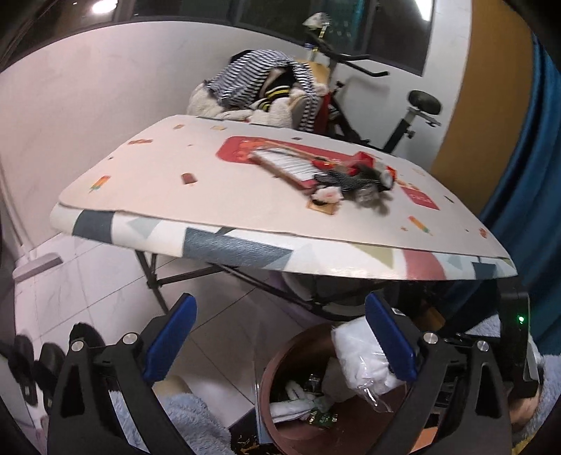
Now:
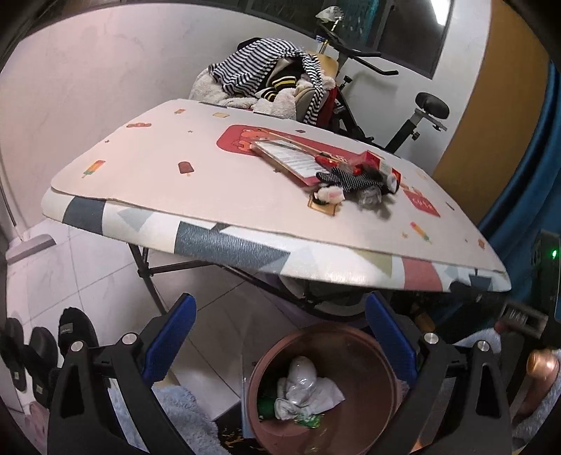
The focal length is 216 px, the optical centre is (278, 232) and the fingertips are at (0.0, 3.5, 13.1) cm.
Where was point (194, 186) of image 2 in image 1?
[198, 195]
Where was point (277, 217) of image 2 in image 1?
[278, 219]
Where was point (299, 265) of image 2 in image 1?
[302, 262]
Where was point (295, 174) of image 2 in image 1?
[293, 178]
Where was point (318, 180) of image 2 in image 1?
[316, 182]
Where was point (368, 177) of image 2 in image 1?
[364, 176]
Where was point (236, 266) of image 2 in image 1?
[243, 269]
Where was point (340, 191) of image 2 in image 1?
[337, 190]
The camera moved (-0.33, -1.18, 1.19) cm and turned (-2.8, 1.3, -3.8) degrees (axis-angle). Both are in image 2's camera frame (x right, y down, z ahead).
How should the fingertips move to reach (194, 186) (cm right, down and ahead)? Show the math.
In image 1: (198, 195)
Lens distortion: small
Corrected for the turn = (198, 195) rotated by (2.8, -1.3, 3.8) degrees = (195, 178)
Shift in y = 178 − 186 = -8 px, too small to triangulate
Depth by eye ≈ 25.5 cm
Right of the camera ≈ -10.7 cm
Down from the camera ≈ -5.8 cm
Offset = (right, down, depth) − fingertips = (-10.7, -5.8, 25.5) − (0.0, 3.5, 13.1) = (-10.7, -9.3, 12.4) cm
If I closed now, would that point be between the fingertips? no
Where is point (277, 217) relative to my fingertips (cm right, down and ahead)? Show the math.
In image 1: (278, 219)
Lens distortion: small
Corrected for the turn = (278, 219) rotated by (2.8, -1.3, 3.8) degrees = (274, 208)
Shift in y = 208 − 217 = -9 px, too small to triangulate
Depth by eye ≈ 24.9 cm
Right of the camera = (x − centre x) × depth ÷ focal length = (277 − 278) × 24.9 ÷ 216 = -0.1 cm
Down from the camera = (y − centre y) × depth ÷ focal length = (217 − 232) × 24.9 ÷ 216 = -1.7 cm
Offset = (right, down, depth) − fingertips = (-0.1, -1.7, 24.9) − (0.0, 3.5, 13.1) = (-0.1, -5.2, 11.8) cm
If I closed now, would that point be between the fingertips? no
